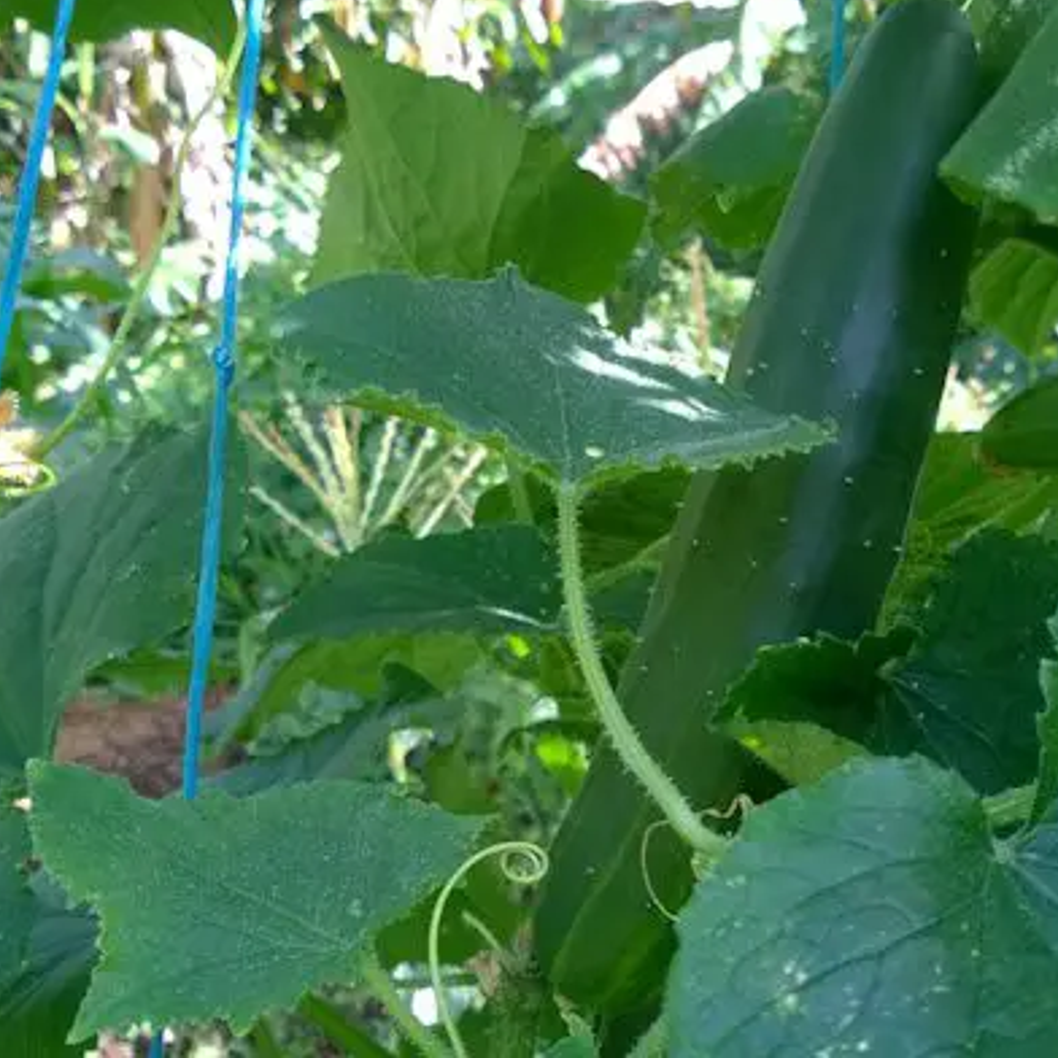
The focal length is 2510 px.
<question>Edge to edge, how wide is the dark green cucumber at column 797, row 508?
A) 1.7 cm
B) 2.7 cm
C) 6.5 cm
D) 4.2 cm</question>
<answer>D</answer>
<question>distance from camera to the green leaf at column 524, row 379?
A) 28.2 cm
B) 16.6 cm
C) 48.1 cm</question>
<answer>C</answer>
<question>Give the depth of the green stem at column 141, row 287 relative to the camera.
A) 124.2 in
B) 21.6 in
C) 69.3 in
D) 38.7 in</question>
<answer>B</answer>
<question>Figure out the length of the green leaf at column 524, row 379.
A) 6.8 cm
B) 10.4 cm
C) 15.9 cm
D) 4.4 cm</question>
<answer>B</answer>
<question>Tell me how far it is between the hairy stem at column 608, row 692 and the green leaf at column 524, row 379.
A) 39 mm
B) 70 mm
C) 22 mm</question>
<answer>B</answer>
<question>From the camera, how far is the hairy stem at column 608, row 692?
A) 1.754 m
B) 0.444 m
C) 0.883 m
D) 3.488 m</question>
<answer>B</answer>
